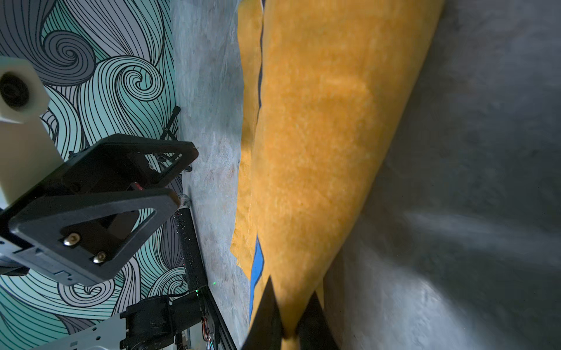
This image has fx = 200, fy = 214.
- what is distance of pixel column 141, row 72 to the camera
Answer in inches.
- 23.1 in
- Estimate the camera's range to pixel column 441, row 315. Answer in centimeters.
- 8.1 cm
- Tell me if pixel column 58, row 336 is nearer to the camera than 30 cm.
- No
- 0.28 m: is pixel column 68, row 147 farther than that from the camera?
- Yes
